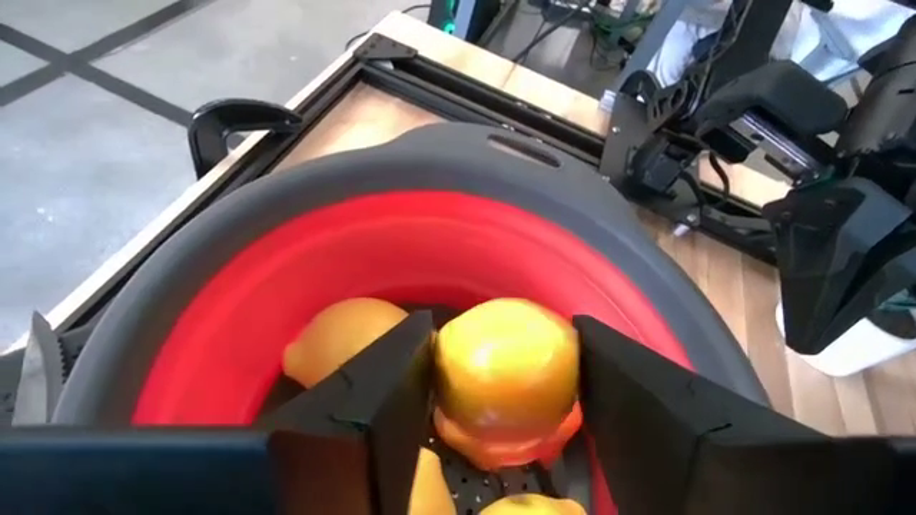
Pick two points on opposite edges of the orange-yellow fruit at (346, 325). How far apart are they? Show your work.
Actual span ≈ 4.4 cm
Edges: (284, 373), (381, 300)
Span in pixels = √((381 − 284)² + (373 − 300)²) = 121 px
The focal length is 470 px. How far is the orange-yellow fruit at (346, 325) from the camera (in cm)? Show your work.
Depth = focal length × actual span ÷ span in pixels = 470 × 4.4 ÷ 121 = 17.1 cm
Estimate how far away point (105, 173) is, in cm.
133.5
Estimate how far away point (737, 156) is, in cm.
25.9
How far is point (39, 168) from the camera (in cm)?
129.0
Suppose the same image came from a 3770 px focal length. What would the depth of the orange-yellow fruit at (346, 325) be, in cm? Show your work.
Depth = focal length × actual span ÷ span in pixels = 3770 × 4.4 ÷ 121 = 137.1 cm
